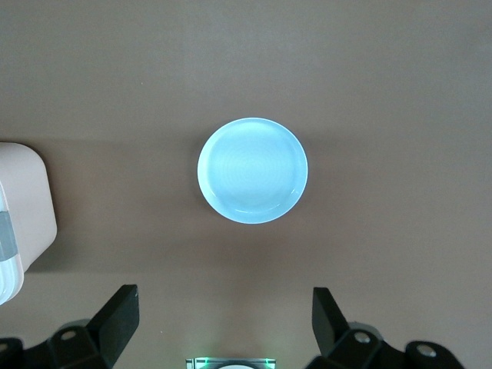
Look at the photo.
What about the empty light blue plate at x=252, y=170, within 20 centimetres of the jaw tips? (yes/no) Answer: No.
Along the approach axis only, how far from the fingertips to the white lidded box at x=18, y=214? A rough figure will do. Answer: 0.25 metres.
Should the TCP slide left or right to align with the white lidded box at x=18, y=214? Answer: Left.
